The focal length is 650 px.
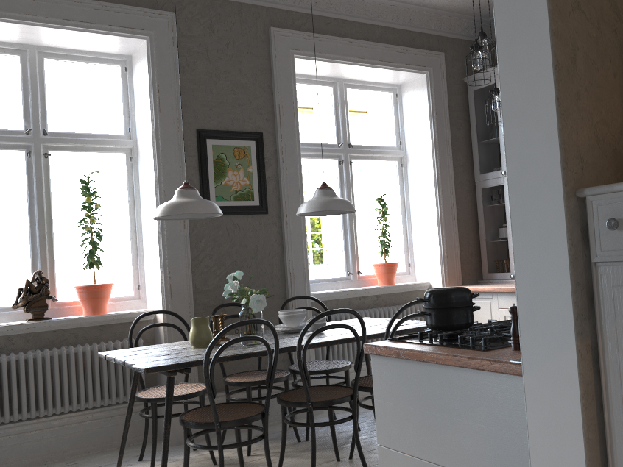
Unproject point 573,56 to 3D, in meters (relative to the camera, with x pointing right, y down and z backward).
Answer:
(0.64, -0.43, -1.57)

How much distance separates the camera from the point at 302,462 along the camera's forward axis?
12.4 ft

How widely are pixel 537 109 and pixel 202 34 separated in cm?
362

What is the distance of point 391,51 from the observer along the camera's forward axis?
559 centimetres

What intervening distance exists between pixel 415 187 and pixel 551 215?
446cm

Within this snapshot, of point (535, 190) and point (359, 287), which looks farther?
point (359, 287)

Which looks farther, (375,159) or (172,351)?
(375,159)

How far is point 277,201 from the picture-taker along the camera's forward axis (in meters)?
4.96

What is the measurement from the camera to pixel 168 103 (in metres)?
4.55

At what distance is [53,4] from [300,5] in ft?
6.11

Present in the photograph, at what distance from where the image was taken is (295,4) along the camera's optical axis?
16.9ft

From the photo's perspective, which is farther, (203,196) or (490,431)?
(203,196)

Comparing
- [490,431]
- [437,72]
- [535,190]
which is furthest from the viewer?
[437,72]

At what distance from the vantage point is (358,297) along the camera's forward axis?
5.53 m

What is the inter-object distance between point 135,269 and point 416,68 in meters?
2.95

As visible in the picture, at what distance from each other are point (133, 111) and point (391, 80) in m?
2.37

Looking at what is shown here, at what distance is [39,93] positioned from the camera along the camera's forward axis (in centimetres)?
454

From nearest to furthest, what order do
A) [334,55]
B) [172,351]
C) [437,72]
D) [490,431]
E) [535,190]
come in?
[535,190]
[490,431]
[172,351]
[334,55]
[437,72]

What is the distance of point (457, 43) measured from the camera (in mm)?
6038

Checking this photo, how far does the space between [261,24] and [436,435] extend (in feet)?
12.4

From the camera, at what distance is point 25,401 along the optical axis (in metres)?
4.10

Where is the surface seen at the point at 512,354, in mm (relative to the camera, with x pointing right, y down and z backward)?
(582, 350, -1871)

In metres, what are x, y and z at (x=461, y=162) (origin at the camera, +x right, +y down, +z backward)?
(1.38, -0.65, -5.95)
